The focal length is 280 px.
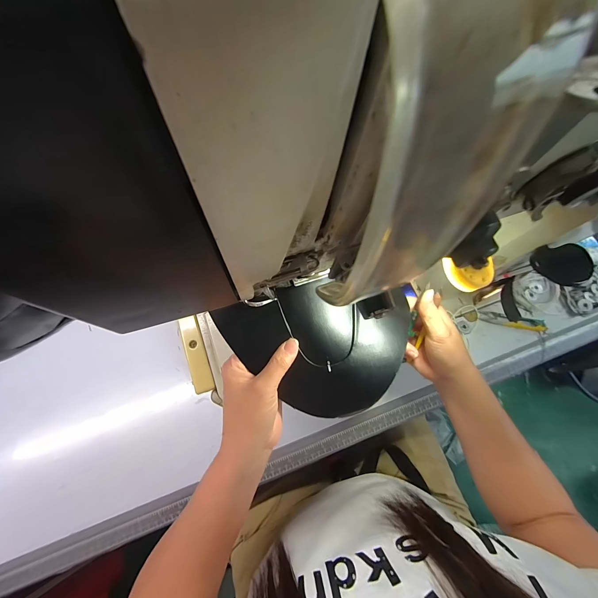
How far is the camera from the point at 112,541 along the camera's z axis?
358mm

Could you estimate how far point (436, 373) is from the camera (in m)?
0.323

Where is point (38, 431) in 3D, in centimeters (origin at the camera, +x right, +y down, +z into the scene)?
(-36.3, 18.4, 39.5)

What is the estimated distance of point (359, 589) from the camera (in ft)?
0.717

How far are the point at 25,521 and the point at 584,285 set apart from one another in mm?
925

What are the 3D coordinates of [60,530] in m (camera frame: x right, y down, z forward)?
(-0.297, 0.289, 0.354)

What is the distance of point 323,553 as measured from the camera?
25.5 centimetres

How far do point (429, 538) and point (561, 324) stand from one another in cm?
43.6

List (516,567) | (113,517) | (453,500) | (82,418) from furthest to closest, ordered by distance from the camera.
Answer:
1. (453,500)
2. (82,418)
3. (113,517)
4. (516,567)

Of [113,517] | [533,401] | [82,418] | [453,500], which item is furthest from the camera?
[533,401]

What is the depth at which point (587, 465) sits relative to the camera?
1.072 metres

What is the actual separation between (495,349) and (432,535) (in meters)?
0.335

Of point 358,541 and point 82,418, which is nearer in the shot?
point 358,541

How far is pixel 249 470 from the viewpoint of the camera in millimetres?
249

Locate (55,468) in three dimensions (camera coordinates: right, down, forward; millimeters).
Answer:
(-325, 226, 379)

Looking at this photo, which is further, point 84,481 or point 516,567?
point 84,481

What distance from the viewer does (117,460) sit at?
1.275 feet

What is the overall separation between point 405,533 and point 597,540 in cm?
21.9

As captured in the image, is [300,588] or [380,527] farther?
[380,527]

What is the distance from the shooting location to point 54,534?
1.155 ft

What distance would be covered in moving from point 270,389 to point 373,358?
0.336ft

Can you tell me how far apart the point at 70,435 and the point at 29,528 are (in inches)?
4.19

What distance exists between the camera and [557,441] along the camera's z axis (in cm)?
111.8
